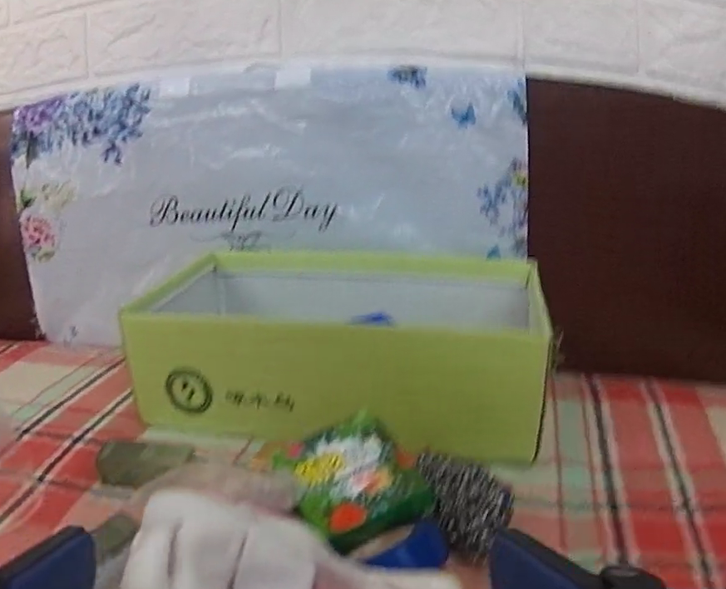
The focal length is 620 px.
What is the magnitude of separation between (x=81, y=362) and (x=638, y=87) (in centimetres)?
55.0

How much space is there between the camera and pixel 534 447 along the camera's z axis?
368mm

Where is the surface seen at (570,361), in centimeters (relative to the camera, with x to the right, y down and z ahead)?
(18.1, 5.4, 51.3)

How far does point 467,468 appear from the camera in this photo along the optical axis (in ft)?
1.025

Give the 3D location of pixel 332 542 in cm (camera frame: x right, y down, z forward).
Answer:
(-1.3, 11.3, 26.8)

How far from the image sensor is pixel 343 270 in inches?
20.46

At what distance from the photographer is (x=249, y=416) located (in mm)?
399

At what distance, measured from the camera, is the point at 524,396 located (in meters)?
0.356

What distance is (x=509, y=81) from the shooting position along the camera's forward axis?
0.464 m

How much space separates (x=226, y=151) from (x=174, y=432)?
24.3 centimetres

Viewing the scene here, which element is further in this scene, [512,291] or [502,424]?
[512,291]

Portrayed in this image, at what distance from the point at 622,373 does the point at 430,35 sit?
0.327 m

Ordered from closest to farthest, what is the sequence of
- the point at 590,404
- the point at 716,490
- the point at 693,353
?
the point at 716,490
the point at 590,404
the point at 693,353

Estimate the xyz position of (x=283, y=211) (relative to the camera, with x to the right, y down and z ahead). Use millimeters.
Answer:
(-66, -71, 521)

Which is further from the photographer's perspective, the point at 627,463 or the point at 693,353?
the point at 693,353

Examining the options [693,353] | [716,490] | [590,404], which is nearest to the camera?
[716,490]

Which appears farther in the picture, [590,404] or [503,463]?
[590,404]

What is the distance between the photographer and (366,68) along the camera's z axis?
0.485 metres

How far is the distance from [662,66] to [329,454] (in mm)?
416

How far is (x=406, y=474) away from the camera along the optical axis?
0.292m

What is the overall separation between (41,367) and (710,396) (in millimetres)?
597

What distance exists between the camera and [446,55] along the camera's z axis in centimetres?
48.7

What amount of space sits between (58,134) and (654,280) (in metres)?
0.555
